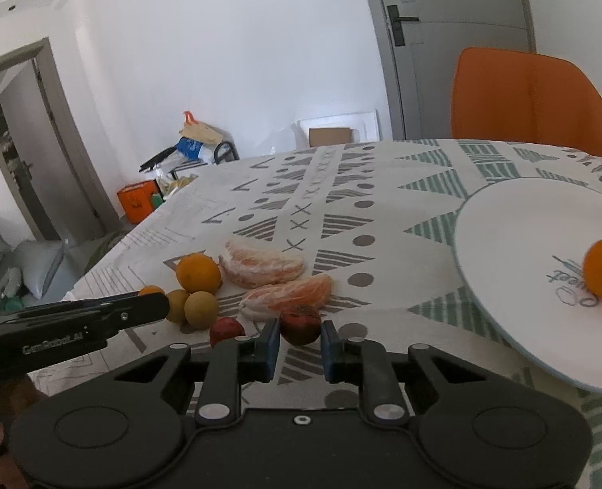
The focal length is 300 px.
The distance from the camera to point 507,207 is 8 in.
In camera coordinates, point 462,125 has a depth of 20 in.
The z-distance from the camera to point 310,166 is 16 in.
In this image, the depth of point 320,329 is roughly 5 in.
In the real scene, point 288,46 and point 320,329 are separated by 66 in, point to point.
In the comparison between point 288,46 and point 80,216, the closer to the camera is point 288,46.
